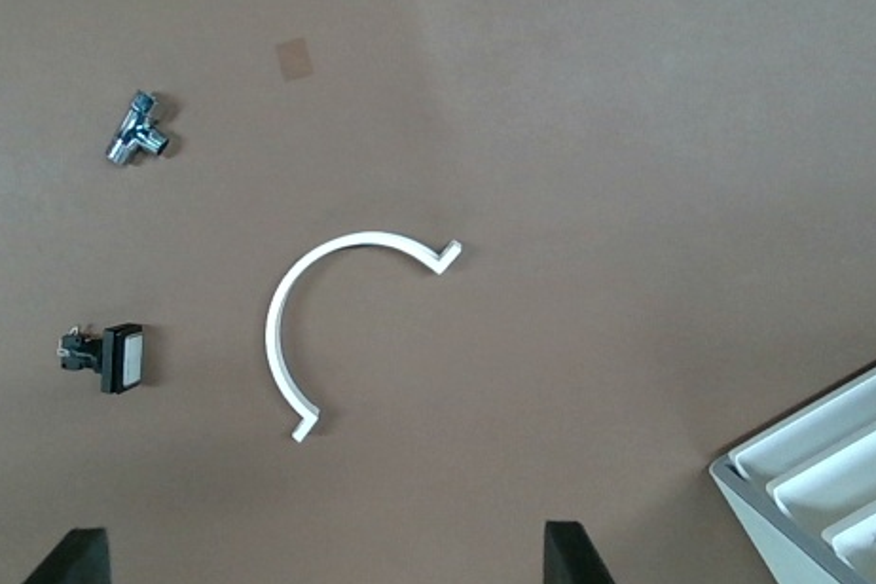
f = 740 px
(1) How far should I advance the hand so its fingertips are level with the white curved clip (cm)? Tell me briefly.
Solution: The white curved clip: 41.1 centimetres.
(2) How far should the fingers shift up or down, in the wrist frame, to be in line with the white curved clip (cm)? Tell me briefly.
Solution: About 4.4 centimetres up.
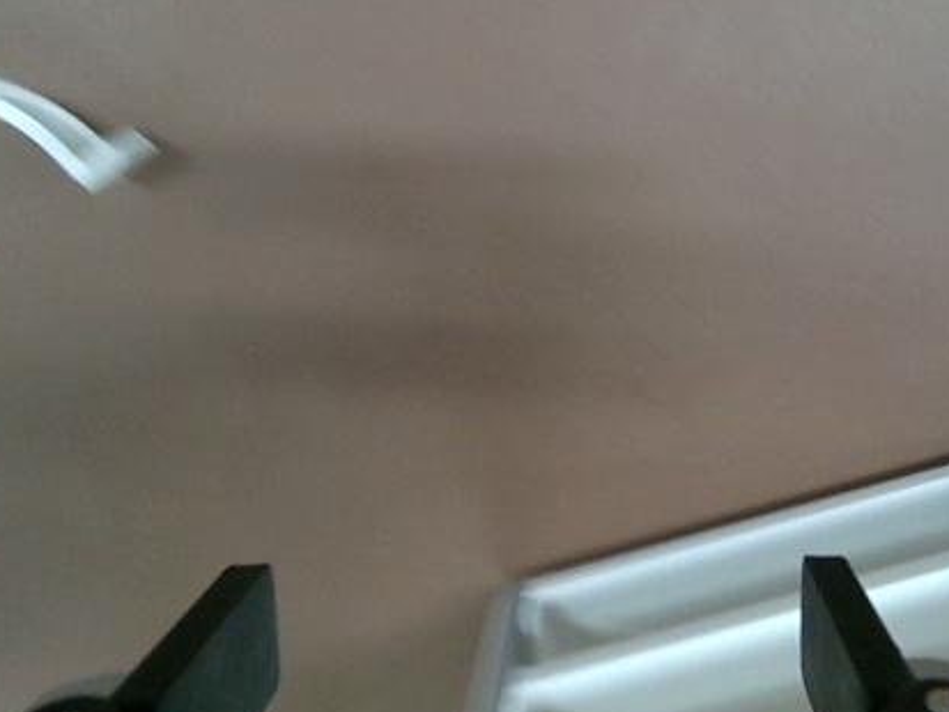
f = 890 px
(3) How far should I advance the hand so its fingertips are level with the white curved clip (cm)? Tell me briefly.
Solution: The white curved clip: 21.8 centimetres.
(4) How far should the fingers shift up or down, in the wrist frame, to be in line with the white curved clip (cm)? Tell me briefly.
Solution: About 7.7 centimetres up.
